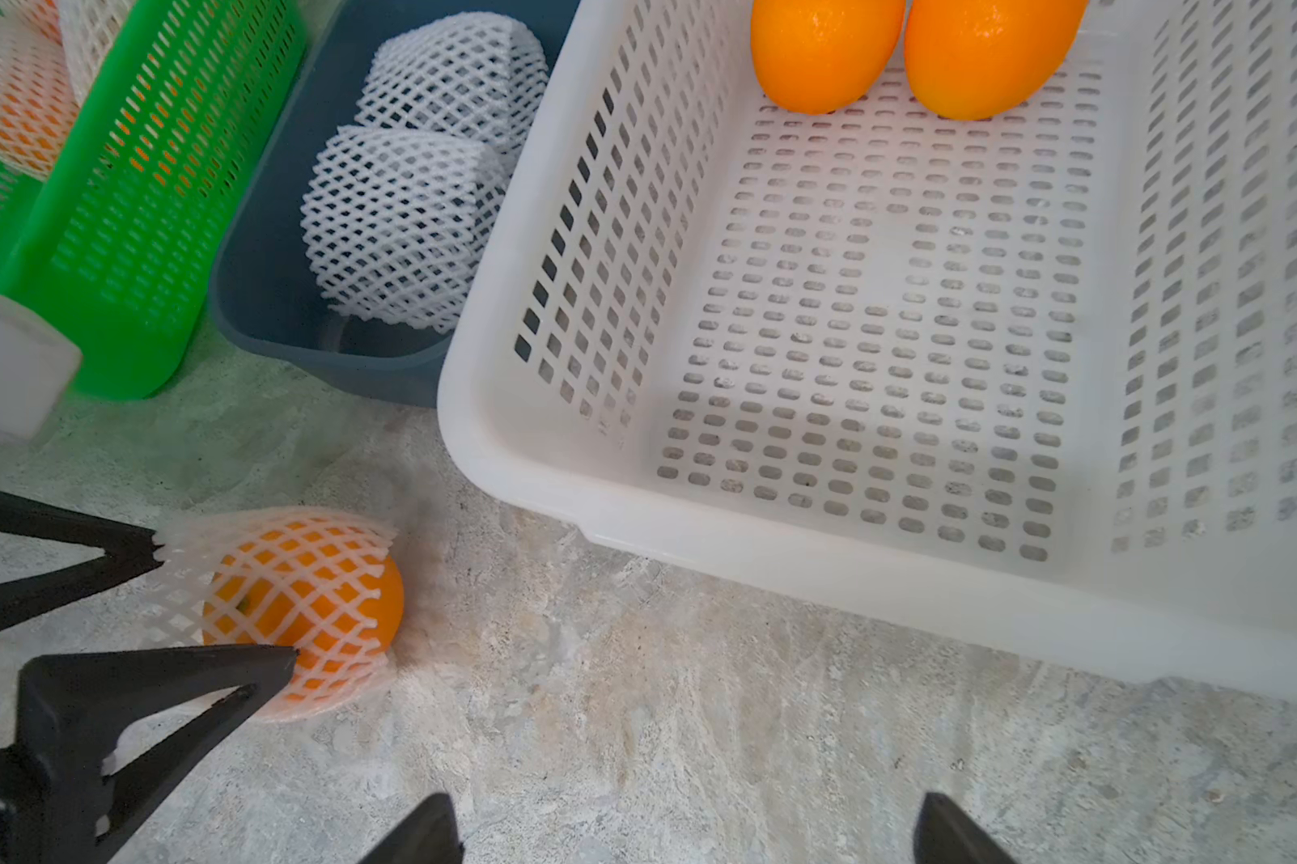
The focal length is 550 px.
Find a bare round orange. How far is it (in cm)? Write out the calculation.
Pixel: (824, 38)
Edges: (752, 53), (892, 53)
Span in the image = 892 - 752 = 140 px
Physical span: about 6.9 cm
Depth = focal length * physical span / span in the image = 550 * 6.9 / 140 = 27.1 cm
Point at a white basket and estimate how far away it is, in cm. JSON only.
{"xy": [1034, 382], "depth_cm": 24.2}
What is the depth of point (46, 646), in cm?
31.2
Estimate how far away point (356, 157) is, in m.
0.294
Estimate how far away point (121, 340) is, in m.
0.313
